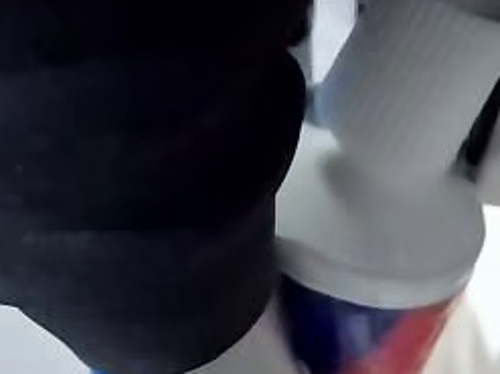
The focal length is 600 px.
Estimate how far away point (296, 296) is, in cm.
9.5
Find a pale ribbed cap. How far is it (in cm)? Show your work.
Position in the image: (407, 87)
Edge pixels: (354, 30), (484, 101)
Size in pixels = sqrt((484 - 354)**2 + (101 - 30)**2) = 148 px
True size ~ 2.1 cm
Depth = focal length * true size / size in pixels = 600 * 2.1 / 148 = 8.5 cm
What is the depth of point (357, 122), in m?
0.090
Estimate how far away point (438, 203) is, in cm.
9.8
